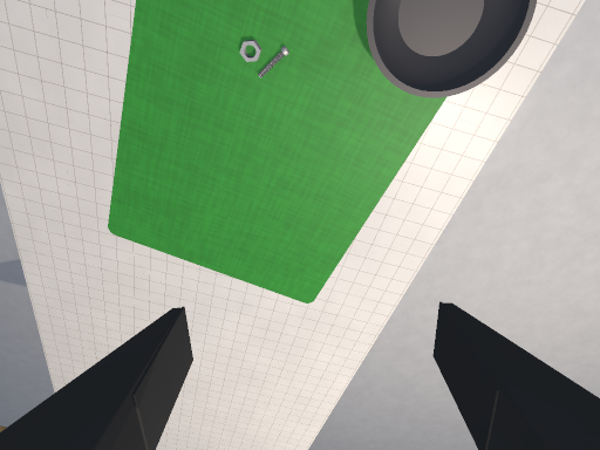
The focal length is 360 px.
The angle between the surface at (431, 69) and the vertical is 52 deg.
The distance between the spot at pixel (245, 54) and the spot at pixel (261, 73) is 2.1 cm.
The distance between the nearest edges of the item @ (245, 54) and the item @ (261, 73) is 0.8 cm.
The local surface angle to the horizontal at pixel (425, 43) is 0 deg.
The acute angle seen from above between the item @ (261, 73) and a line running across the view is 42 deg.
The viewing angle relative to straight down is 35 deg.
